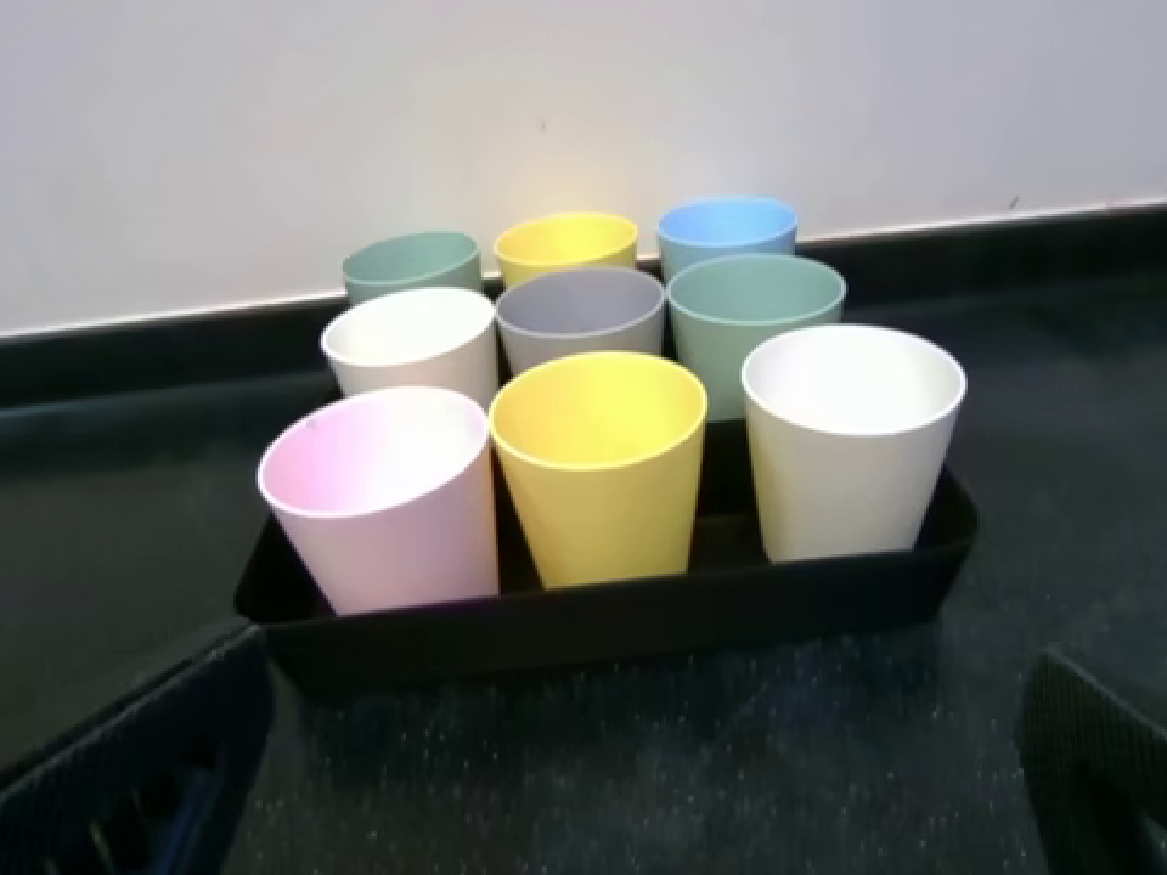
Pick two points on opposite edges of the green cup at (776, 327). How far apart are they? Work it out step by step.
Actual size: about 6.6 cm
Endpoints: (677, 348), (839, 315)
Size in the image = sqrt((839 - 677)^2 + (348 - 315)^2) = 165 px
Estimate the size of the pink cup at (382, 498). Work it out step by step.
Actual size: about 6.4 cm
Endpoints: (274, 513), (489, 485)
Size in the image = sqrt((489 - 274)^2 + (513 - 485)^2) = 217 px
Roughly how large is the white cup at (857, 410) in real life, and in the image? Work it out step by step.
Actual size: about 8.2 cm
Endpoints: (849, 326), (871, 550)
Size in the image = sqrt((871 - 849)^2 + (550 - 326)^2) = 225 px
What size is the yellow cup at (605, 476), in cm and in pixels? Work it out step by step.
Actual size: about 8.1 cm
Endpoints: (591, 353), (618, 577)
Size in the image = sqrt((618 - 591)^2 + (577 - 353)^2) = 226 px
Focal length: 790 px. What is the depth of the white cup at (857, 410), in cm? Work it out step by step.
Depth = focal length * actual size / size in the image = 790 * 8.2 / 225 = 28.8 cm
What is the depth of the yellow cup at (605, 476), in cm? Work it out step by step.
Depth = focal length * actual size / size in the image = 790 * 8.1 / 226 = 28.3 cm
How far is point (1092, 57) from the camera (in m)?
0.449
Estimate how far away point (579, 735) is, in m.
0.257
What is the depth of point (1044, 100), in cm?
45.8
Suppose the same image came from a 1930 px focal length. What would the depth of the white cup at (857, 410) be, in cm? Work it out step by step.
Depth = focal length * actual size / size in the image = 1930 * 8.2 / 225 = 70.3 cm
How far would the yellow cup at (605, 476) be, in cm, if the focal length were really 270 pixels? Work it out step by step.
Depth = focal length * actual size / size in the image = 270 * 8.1 / 226 = 9.7 cm
